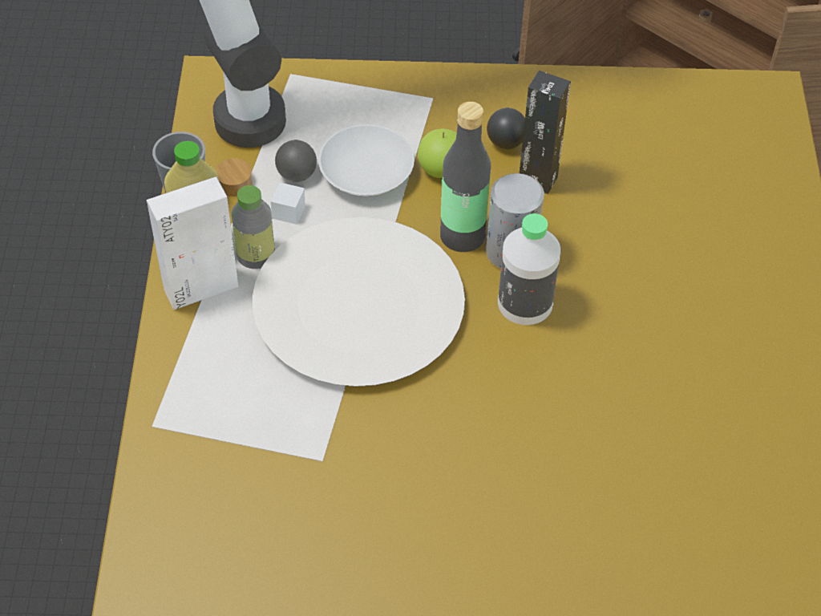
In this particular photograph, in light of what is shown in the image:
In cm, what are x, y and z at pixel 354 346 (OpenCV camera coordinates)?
(-6.9, 4.8, 183.7)

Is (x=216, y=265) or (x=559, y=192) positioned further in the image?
(x=559, y=192)

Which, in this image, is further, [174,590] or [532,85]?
[532,85]

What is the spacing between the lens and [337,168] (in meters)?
2.015

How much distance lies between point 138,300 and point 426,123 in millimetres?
1121

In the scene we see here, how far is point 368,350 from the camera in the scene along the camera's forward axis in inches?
72.21

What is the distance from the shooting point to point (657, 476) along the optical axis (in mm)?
1737

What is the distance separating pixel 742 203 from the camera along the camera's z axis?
1.997 meters

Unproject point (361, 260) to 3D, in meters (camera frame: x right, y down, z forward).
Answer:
(-0.064, -0.062, 1.921)

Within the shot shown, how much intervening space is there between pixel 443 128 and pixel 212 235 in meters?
0.430

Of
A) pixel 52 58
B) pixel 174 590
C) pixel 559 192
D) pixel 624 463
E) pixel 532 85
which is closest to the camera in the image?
pixel 174 590

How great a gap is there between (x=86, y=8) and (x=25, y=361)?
3.378 ft

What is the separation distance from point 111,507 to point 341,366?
0.322 meters

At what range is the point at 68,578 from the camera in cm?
263.2

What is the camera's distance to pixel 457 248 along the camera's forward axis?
1.933 m

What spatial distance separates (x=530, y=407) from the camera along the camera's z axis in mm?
1794

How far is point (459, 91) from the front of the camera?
211.9 centimetres

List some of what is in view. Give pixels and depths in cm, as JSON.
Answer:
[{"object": "bowl", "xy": [366, 160], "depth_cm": 202.8}]
